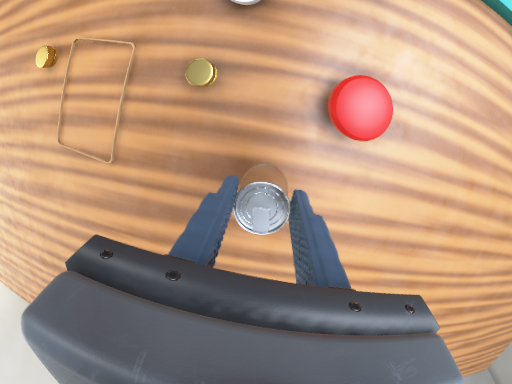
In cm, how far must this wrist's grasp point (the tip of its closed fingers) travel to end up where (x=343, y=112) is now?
12.7

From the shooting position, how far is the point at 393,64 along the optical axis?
0.252 metres

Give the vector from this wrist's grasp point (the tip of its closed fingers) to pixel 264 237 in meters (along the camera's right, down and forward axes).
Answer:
(0.005, 0.062, 0.142)

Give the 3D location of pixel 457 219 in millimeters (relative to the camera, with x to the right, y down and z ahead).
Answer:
(337, 46, 316)

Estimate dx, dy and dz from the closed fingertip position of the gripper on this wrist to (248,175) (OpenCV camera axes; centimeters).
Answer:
(-1.4, -1.9, 2.1)

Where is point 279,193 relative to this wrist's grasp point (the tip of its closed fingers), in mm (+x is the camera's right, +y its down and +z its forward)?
(12, -2, -9)

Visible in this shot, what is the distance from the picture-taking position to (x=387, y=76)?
0.259 meters

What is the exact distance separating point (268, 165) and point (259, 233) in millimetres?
72

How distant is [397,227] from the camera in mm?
329

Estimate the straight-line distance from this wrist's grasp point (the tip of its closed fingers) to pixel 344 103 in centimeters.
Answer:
13.3

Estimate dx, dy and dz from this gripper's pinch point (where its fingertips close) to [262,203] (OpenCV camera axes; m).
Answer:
(-0.002, 0.006, -0.005)

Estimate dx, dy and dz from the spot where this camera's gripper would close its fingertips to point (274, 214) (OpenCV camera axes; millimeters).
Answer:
(9, 15, -2)

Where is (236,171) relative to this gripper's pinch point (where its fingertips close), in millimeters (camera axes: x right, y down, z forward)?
(-32, -30, 111)

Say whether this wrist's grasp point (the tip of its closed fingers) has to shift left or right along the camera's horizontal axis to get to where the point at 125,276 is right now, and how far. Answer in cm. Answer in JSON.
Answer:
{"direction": "left", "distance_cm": 4.5}

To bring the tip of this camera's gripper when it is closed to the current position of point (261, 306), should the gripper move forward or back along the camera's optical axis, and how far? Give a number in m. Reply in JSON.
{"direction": "back", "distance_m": 0.143}

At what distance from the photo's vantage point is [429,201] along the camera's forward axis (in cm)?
31.1

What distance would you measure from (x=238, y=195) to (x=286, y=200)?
39 millimetres

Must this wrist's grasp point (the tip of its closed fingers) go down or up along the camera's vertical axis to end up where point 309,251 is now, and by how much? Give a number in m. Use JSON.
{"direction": "down", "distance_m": 0.026}

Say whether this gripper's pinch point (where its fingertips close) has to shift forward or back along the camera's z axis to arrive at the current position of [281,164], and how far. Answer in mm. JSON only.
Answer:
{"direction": "forward", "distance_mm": 103}

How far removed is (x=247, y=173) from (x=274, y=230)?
2.64 inches
